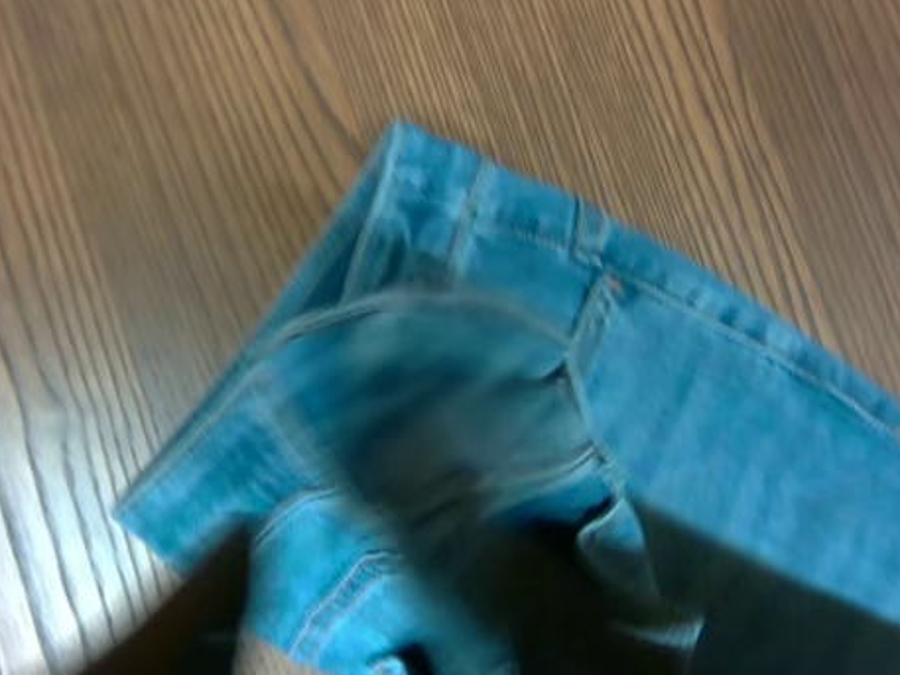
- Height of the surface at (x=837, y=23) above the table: 0.0 cm.
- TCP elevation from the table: 17.7 cm.
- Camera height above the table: 27.2 cm.
